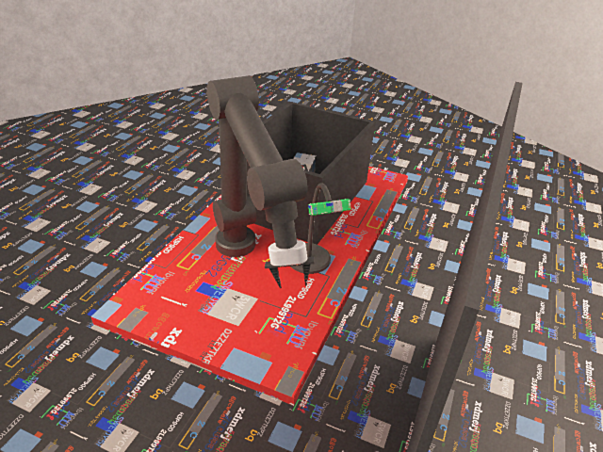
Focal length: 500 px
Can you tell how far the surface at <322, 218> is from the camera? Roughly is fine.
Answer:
1.4 m.
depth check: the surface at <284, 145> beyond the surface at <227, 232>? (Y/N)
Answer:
Y.
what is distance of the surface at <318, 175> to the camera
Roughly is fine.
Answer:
1.3 m.
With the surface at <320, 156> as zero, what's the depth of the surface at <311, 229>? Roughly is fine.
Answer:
-0.4 m.
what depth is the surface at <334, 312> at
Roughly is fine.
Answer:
1.2 m.
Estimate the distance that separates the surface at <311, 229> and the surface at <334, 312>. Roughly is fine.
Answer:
0.2 m.
